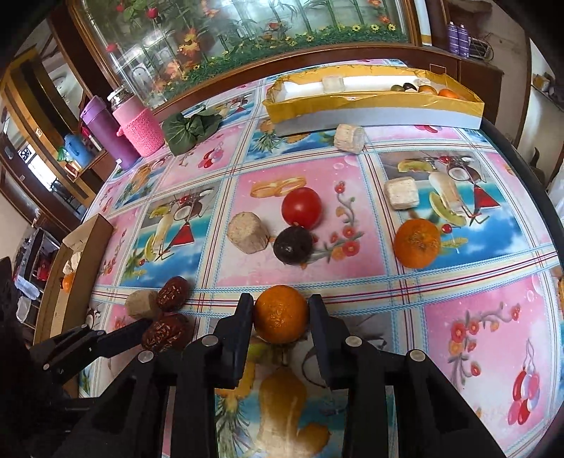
The larger orange at pixel (417, 243) lies at a distance from the small round orange mandarin at pixel (280, 314) of about nine centimetres.
The red tomato at pixel (302, 207) lies at a distance from the dark plum at pixel (293, 245) of about three centimetres.
The spot at (267, 276) lies at a distance from the spot at (108, 192) of about fifty centimetres.
The spot at (337, 213) lies at a distance from the spot at (359, 171) of about five centimetres.
The spot at (254, 389) lies at a distance from the spot at (232, 309) of about six centimetres.
